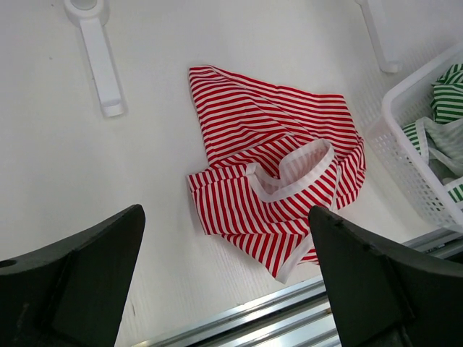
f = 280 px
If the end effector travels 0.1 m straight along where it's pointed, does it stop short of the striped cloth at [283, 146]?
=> yes
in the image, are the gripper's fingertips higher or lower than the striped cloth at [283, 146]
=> lower
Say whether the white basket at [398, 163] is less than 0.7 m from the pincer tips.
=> yes
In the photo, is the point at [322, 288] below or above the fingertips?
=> below
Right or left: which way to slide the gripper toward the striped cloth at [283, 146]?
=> right
